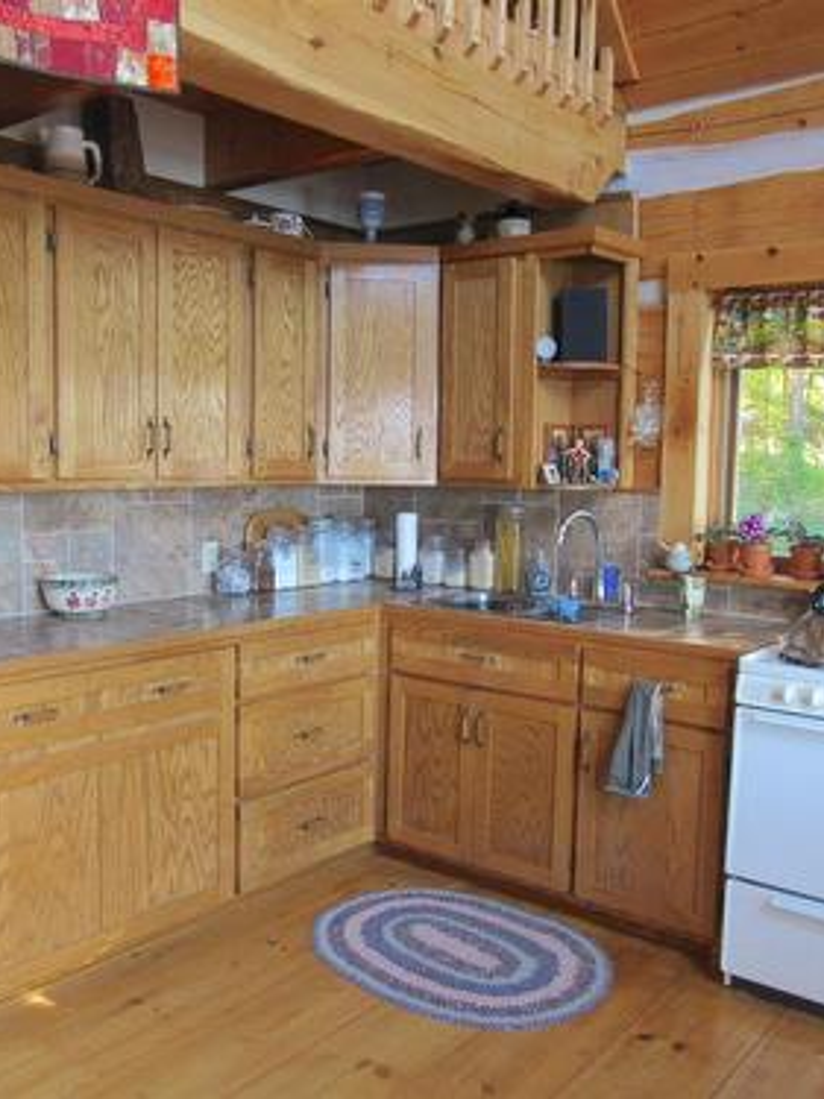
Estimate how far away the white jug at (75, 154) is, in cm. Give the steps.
Opposite edges: (43, 155), (102, 155)
True size ≈ 17.3 cm
Size in pixels = 102 - 43 = 59 px
Focal length ≈ 1050 px
Distance = focal length × true size / size in pixels = 1050 × 17.3 / 59 = 307.9 cm
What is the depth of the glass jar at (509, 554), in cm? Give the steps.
Opposite edges: (508, 504), (509, 594)
True size ≈ 34.0 cm
Size in pixels = √((509 - 508)² + (594 - 504)²) = 90 px
Distance = focal length × true size / size in pixels = 1050 × 34.0 / 90 = 396.7 cm
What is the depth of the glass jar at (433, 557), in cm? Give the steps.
Opposite edges: (432, 534), (432, 587)
True size ≈ 21.3 cm
Size in pixels = 587 - 534 = 53 px
Distance = focal length × true size / size in pixels = 1050 × 21.3 / 53 = 422.0 cm
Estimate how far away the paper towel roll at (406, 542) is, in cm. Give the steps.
Opposite edges: (406, 511), (406, 579)
True size ≈ 26.8 cm
Size in pixels = 579 - 511 = 68 px
Distance = focal length × true size / size in pixels = 1050 × 26.8 / 68 = 413.8 cm
